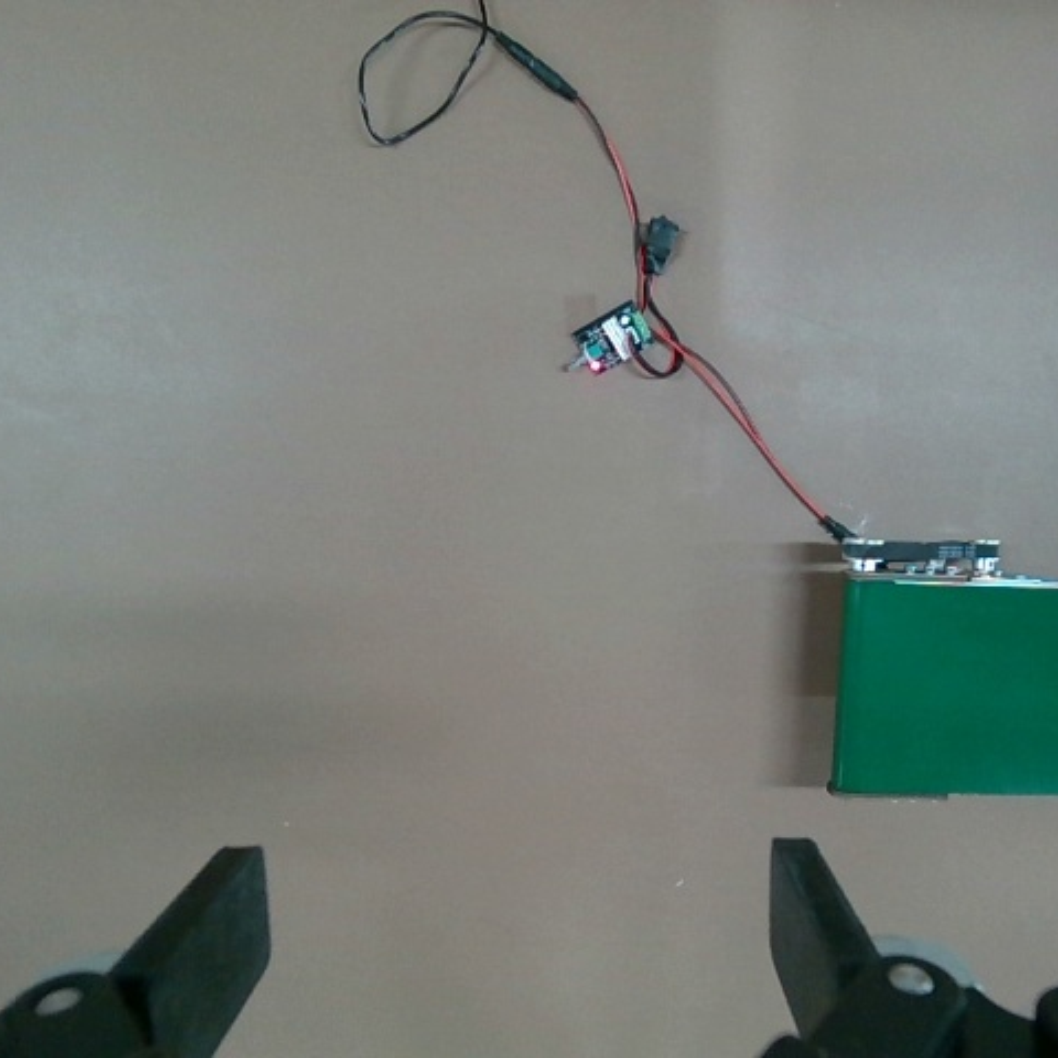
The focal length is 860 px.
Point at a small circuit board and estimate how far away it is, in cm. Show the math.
Location: (607, 342)
Edge pixels: (567, 364), (644, 321)
Span in the image = sqrt((644 - 567)^2 + (364 - 321)^2) = 88 px
Real span ≈ 6.3 cm
Distance from the camera = focal length * real span / span in the image = 860 * 6.3 / 88 = 61.6 cm
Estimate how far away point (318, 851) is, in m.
0.648
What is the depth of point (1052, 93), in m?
0.615
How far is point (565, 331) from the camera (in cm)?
61.8
